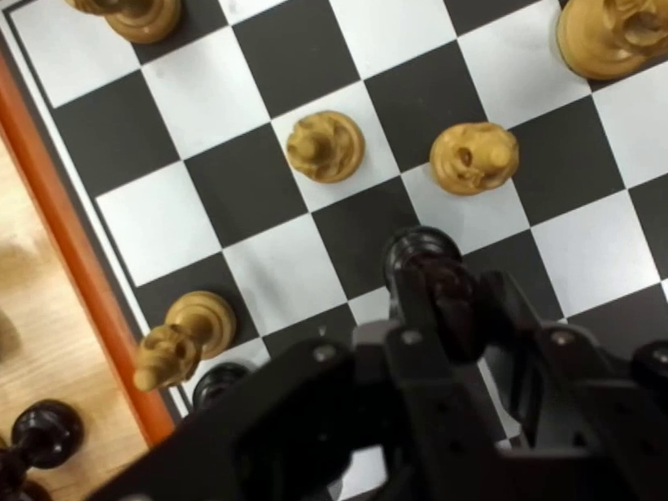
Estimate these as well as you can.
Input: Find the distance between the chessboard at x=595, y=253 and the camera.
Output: 23.5 centimetres
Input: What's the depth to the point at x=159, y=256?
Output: 25.2 centimetres
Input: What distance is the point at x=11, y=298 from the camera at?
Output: 27.9 centimetres
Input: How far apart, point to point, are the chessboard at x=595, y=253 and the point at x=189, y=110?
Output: 17.3 centimetres
